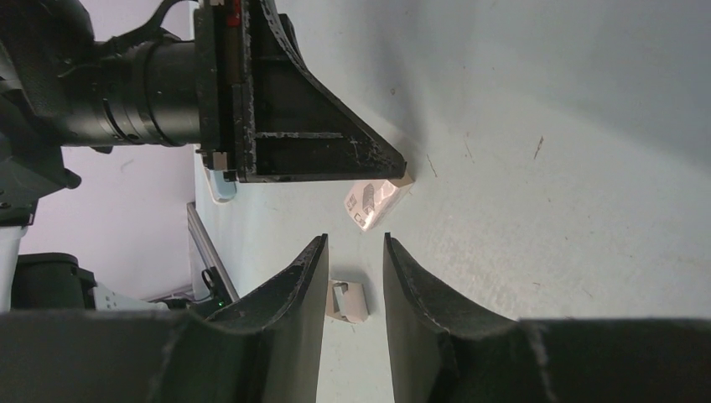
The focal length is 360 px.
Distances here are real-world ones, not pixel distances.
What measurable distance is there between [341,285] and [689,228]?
23.7 centimetres

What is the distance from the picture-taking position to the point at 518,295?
0.615ft

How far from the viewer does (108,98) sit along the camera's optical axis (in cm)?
18.6

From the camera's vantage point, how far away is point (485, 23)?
0.177 meters

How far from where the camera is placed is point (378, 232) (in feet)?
0.906

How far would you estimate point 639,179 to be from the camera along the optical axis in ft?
0.451

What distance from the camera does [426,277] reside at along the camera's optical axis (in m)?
0.098

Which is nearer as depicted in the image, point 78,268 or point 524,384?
point 524,384

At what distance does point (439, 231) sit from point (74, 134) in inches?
8.55

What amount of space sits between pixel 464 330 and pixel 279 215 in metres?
0.381

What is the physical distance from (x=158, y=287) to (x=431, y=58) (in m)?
1.000

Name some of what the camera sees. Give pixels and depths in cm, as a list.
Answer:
- small beige tray (348,303): 29.6 cm

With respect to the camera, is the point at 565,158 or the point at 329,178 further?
the point at 329,178

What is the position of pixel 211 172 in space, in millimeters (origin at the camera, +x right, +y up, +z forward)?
(-218, 43, 535)

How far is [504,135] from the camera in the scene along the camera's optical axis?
0.179m

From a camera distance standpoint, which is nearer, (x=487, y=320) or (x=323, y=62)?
(x=487, y=320)

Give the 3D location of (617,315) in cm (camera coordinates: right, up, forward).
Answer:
(10.9, -4.8, 15.1)

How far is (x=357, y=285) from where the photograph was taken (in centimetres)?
30.4
